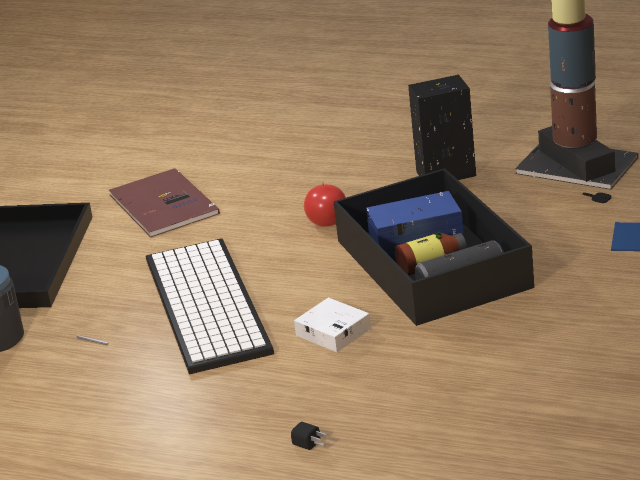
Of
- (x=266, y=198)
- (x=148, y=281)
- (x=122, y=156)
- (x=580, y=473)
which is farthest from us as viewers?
(x=122, y=156)

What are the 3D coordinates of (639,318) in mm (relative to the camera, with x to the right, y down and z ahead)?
(469, 115, 2680)

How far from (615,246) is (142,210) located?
2.665 ft

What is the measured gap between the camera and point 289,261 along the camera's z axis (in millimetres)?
2936

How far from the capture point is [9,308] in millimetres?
2769

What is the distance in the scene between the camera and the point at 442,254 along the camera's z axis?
9.310 feet

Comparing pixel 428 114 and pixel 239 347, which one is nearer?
pixel 239 347

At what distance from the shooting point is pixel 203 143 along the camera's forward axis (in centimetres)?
334.4

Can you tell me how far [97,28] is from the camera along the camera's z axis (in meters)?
3.881

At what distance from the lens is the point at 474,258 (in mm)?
2775

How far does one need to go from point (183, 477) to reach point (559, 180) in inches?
37.14

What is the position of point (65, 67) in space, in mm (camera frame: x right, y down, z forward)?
(-519, -352, 3719)

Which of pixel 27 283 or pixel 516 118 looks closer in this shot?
pixel 27 283

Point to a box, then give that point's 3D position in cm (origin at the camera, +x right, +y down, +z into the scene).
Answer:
(413, 220), at (14.7, -3.1, 286.3)

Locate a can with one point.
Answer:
[573,116]

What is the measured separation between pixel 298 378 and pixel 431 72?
103.7 centimetres

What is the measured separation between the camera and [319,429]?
2.526 metres

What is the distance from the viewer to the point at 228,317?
9.119ft

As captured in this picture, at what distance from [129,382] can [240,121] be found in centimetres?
85.5
